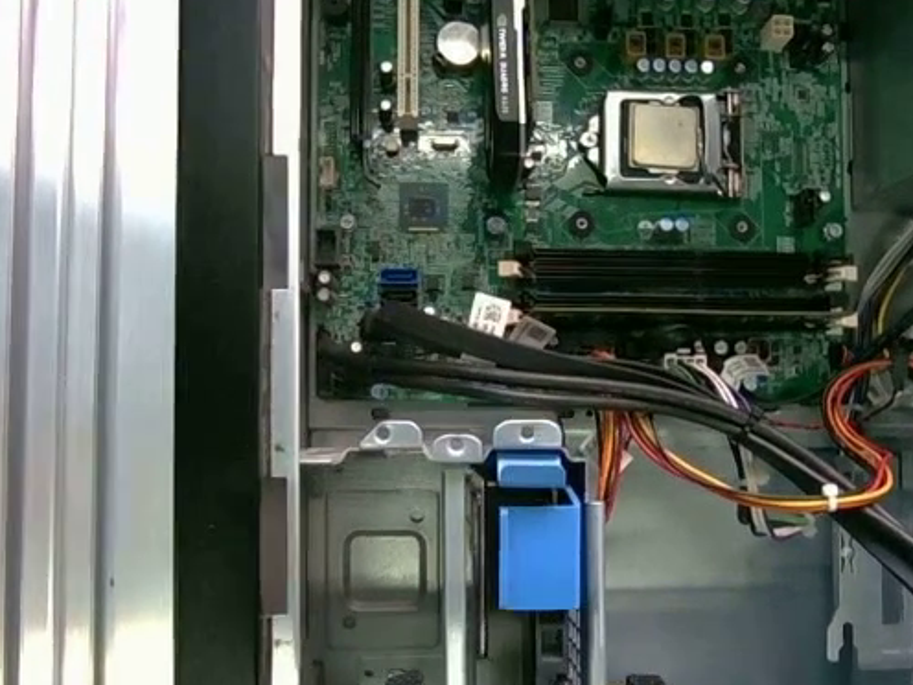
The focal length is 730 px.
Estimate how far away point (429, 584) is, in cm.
33.3
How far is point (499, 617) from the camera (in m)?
0.19
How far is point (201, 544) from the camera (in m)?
0.16
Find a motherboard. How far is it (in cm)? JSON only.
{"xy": [577, 155], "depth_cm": 33.0}
